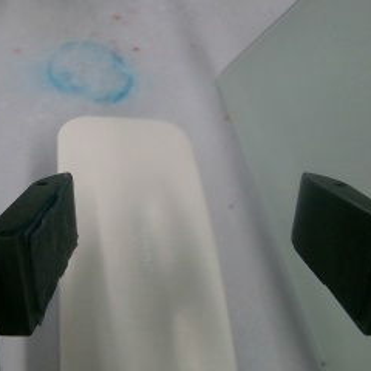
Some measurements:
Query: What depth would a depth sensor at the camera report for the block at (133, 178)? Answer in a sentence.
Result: The distance from the camera to the block at (133, 178) is 14.6 centimetres.
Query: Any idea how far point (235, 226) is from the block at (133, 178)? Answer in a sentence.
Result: The estimated distance from the block at (133, 178) to point (235, 226) is 6.3 centimetres.
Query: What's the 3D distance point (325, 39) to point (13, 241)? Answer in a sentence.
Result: The actual distance between point (325, 39) and point (13, 241) is close to 16.7 centimetres.
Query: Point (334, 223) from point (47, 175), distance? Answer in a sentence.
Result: The actual distance between point (334, 223) and point (47, 175) is close to 12.5 centimetres.
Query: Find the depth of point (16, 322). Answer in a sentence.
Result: Looking through the camera, point (16, 322) is about 6.7 centimetres away.
